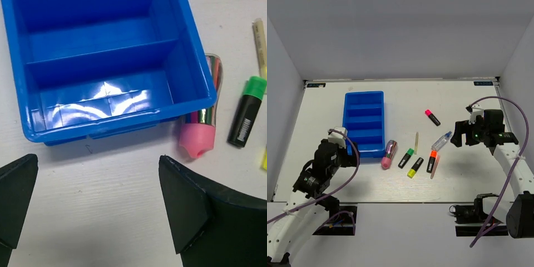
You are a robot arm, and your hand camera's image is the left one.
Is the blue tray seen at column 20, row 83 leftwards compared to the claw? yep
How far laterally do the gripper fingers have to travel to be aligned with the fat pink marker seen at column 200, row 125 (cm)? right 12.2 centimeters
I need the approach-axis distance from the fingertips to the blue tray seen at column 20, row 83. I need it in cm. 9.7 centimeters
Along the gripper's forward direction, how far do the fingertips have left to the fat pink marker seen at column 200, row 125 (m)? 0.097 meters
